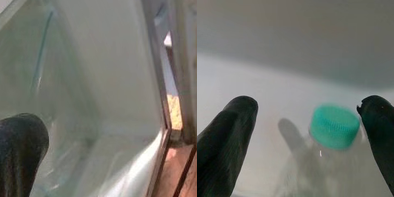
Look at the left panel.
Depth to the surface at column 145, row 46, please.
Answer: Approximately 29.0 centimeters.
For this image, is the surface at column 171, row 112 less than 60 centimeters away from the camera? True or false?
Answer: True.
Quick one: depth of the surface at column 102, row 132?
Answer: Approximately 39.1 centimeters.
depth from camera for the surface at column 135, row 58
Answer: Approximately 30.4 centimeters.
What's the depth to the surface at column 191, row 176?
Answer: Approximately 38.1 centimeters.
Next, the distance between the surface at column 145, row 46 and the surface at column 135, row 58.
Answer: Approximately 1.9 centimeters.
